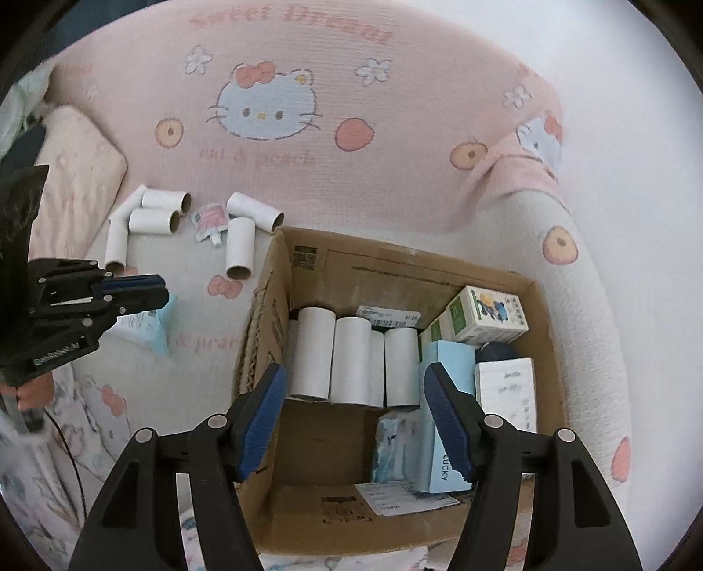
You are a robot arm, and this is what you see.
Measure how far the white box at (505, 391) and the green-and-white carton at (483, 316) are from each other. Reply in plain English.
As the crow flies, the white box at (505, 391) to the green-and-white carton at (483, 316) is 7.8 centimeters.
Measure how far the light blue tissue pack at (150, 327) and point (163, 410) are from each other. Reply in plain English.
As the crow flies, the light blue tissue pack at (150, 327) to point (163, 410) is 10.8 centimeters.
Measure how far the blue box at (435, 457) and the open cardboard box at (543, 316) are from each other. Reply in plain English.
As the crow flies, the blue box at (435, 457) to the open cardboard box at (543, 316) is 18.4 centimeters.
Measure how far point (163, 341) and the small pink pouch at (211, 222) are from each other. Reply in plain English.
As the crow flies, point (163, 341) to the small pink pouch at (211, 222) is 21.2 centimeters.
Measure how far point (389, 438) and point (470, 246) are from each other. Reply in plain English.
As the crow flies, point (389, 438) to point (470, 246) is 32.2 centimeters.
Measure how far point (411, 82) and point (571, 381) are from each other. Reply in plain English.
As the crow flies, point (411, 82) to point (571, 381) is 45.9 centimeters.
